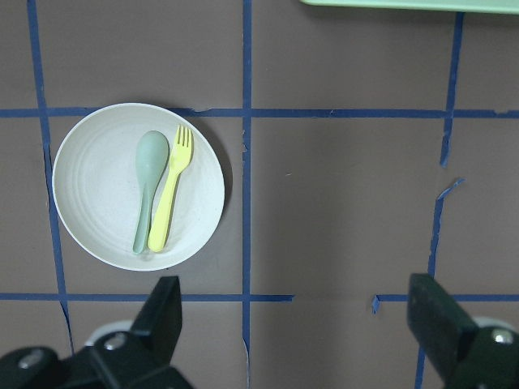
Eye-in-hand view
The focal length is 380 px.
Seen from the wrist camera, the pale-yellow fork is offset from the fingertips by 5 in to the left.
The sideways correction needed to align the end effector with the grey-green spoon is 6 in to the left.
Counting only the direction the gripper points, the pale-yellow fork is ahead of the jaw tips by 12 in.
The gripper's remaining advance to be level with the grey-green spoon is 11 in.
